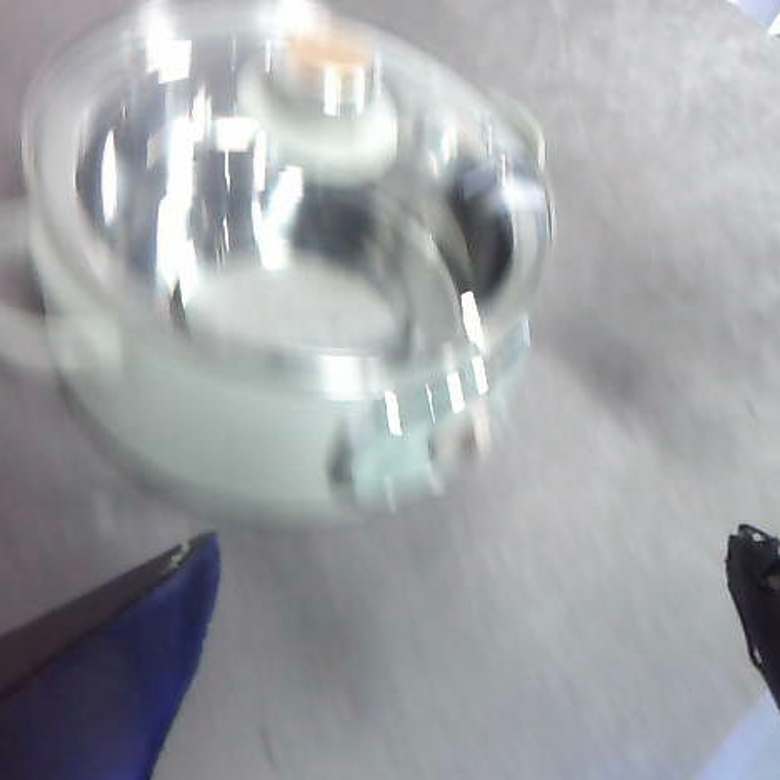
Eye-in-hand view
Q: In the camera view, is neither 'the gripper is right of the lid @ (267, 237)' nor 'the lid @ (267, 237) is left of the gripper' false?
A: Yes
Q: If this photo were rotated a quarter turn anticlockwise, which part would the lid @ (267, 237) end up in, top or bottom?
A: Bottom
